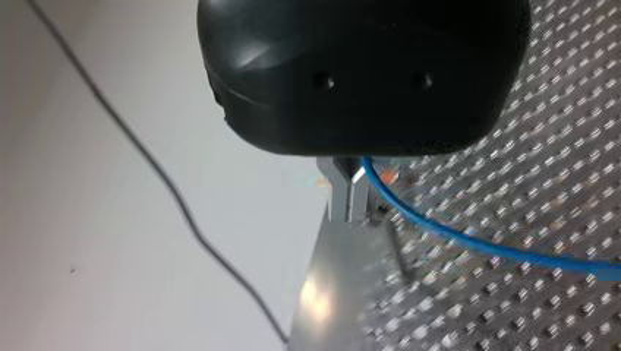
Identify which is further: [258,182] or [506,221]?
[258,182]

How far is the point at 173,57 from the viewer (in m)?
0.52

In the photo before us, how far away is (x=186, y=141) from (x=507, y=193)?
0.31 meters

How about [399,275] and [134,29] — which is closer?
[399,275]

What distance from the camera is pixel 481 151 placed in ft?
1.18

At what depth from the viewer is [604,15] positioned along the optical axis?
39.1cm

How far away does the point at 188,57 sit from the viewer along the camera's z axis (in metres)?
0.52

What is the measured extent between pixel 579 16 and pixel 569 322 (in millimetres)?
271

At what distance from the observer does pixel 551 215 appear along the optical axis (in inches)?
12.81

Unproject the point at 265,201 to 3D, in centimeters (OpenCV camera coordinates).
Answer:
(-4.5, 1.1, 40.1)

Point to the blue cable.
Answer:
[475, 246]

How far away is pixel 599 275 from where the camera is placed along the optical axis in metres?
0.29

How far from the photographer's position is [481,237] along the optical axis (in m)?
0.33

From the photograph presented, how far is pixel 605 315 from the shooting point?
0.950 feet

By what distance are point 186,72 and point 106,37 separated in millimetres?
156

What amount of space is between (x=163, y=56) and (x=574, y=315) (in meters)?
0.48

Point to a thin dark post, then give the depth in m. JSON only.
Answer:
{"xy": [397, 253], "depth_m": 0.341}

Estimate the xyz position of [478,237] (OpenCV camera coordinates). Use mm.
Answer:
(121, 36, 332)

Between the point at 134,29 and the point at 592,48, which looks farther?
the point at 134,29
